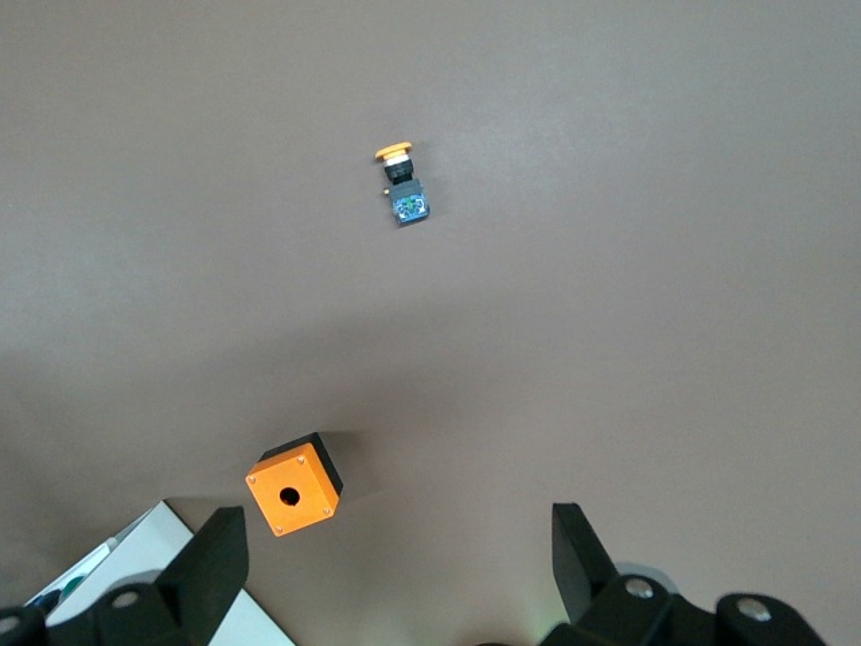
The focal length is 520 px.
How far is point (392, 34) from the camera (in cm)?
52.2
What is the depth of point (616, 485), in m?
0.61
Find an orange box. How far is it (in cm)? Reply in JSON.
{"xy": [295, 482], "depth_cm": 55.0}
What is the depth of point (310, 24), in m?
0.52
